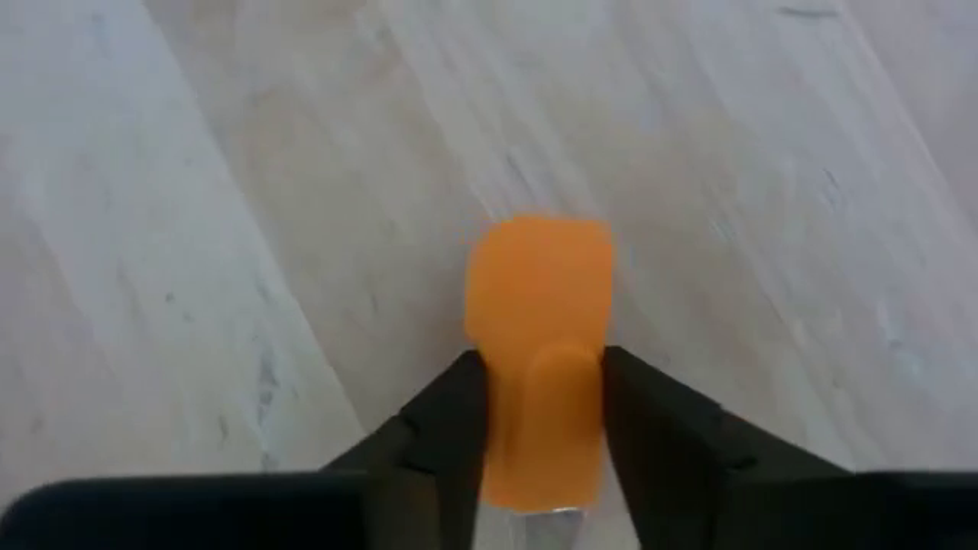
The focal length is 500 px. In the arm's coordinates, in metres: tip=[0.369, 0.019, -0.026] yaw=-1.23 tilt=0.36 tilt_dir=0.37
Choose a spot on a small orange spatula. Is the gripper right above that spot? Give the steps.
Small orange spatula: at (538, 307)
Spot straight below the gripper: (538, 366)
Error right in the image ≈ -0.001 m
Error up in the image ≈ 0.014 m
Image right, in the arm's axes = (cos(yaw), sin(yaw)) = (cos(-1.23), sin(-1.23)) = (0.334, -0.942)
Image up, in the arm's axes = (-sin(yaw), cos(yaw)) = (0.942, 0.334)
Move = error right × image right + error up × image up = -0.001 × (0.334, -0.942) + 0.014 × (0.942, 0.334) = (0.013, 0.006) m
New position = tip + move = (0.369, 0.019) + (0.013, 0.006) = (0.382, 0.025) m
Distance to move = √(0.013² + 0.006²) = 0.014 m
Lined up (within 0.02 m)? 0.014 < 0.02, so yes
